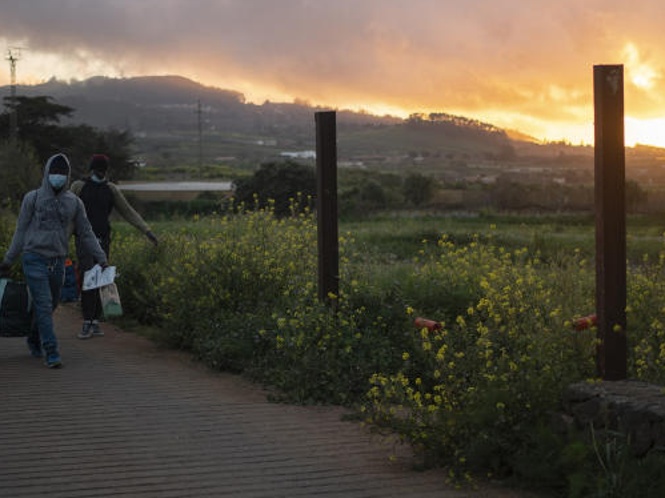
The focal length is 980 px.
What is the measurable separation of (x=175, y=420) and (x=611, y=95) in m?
4.13

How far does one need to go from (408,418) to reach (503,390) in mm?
826

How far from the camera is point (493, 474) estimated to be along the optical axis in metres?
6.52

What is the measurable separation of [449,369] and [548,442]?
100 cm

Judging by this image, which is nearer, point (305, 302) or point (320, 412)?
point (320, 412)

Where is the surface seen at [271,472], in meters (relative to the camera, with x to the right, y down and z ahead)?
(-0.41, 1.46, 6.52)

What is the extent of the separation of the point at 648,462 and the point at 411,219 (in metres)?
57.7

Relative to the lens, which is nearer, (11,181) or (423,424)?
(423,424)

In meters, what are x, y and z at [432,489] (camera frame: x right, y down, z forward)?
(0.61, 1.49, 6.27)

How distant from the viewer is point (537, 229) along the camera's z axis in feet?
175

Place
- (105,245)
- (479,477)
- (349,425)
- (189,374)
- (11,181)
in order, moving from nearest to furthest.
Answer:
(479,477)
(349,425)
(189,374)
(105,245)
(11,181)

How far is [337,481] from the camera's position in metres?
6.38

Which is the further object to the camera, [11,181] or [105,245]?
[11,181]

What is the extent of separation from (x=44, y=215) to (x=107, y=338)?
2.52 meters

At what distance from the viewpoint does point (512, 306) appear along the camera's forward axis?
27.2 ft

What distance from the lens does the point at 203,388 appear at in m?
9.20

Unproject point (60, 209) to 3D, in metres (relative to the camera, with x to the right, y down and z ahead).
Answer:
(-2.83, -0.41, 10.06)

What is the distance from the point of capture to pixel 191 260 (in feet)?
39.8

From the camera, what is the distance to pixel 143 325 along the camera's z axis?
43.0 ft

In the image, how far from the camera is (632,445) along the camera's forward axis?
5.91 metres

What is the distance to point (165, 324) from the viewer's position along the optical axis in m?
11.6

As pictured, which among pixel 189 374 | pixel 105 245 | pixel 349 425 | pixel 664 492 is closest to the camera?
pixel 664 492

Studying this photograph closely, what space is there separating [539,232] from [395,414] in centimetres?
4294
